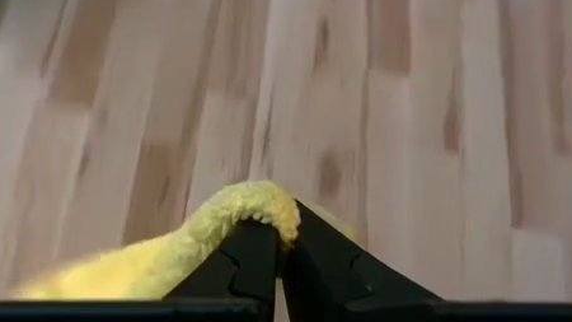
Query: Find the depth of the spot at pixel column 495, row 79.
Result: 391mm
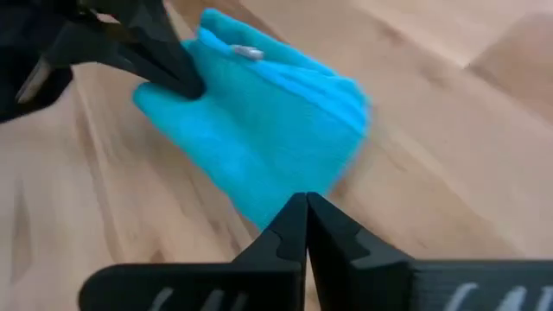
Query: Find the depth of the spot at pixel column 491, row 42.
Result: 127mm
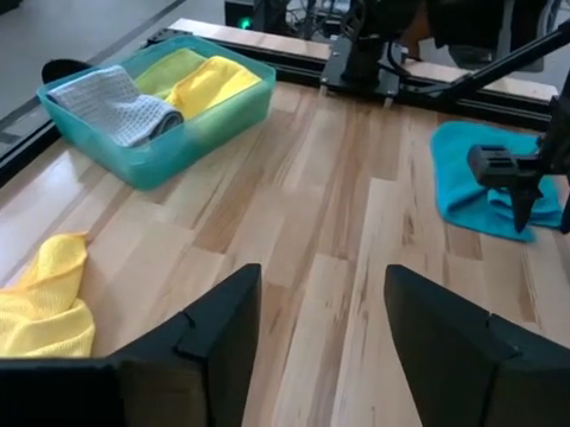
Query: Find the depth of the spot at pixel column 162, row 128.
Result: 465mm
